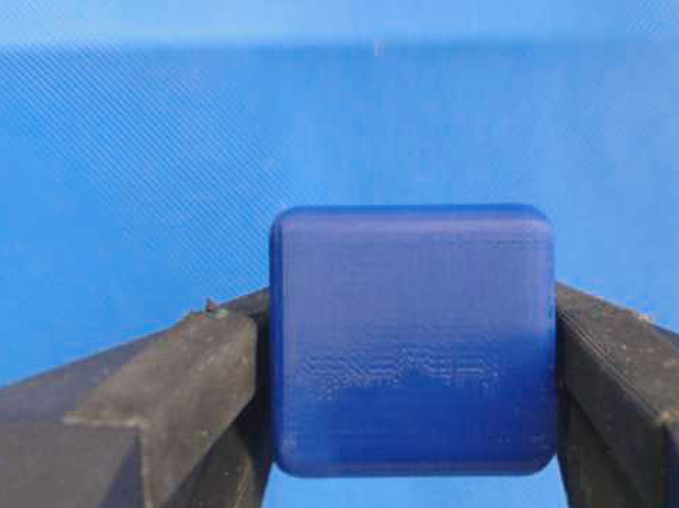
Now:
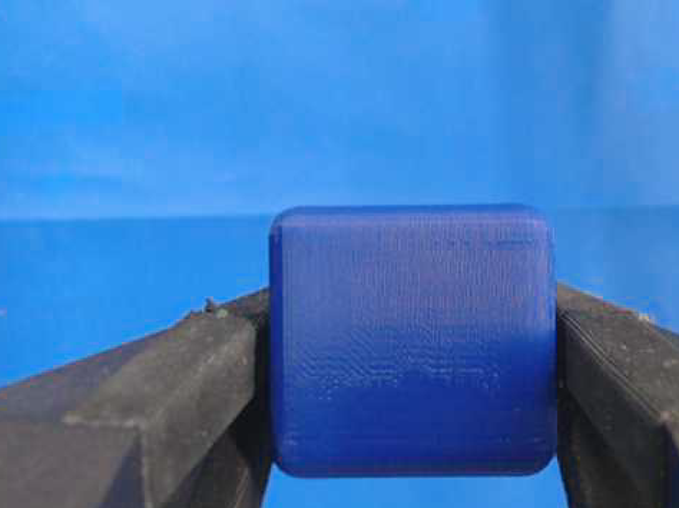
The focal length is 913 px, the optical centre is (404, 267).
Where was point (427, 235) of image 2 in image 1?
moved
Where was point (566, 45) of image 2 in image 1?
out of view
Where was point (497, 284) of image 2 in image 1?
moved
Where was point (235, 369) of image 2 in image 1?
on the gripper
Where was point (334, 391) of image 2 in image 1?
moved
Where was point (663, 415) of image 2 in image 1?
on the gripper
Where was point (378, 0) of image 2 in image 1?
out of view
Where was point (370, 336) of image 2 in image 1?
moved
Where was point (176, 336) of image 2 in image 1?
on the gripper
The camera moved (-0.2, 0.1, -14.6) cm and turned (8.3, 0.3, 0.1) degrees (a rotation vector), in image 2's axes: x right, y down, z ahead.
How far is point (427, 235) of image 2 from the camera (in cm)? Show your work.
In image 1: it moved, so can't triangulate
Depth by eye ≈ 13.6 cm
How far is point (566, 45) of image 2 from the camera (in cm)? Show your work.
In image 1: out of view, so can't triangulate
Depth by eye ≈ 40.1 cm
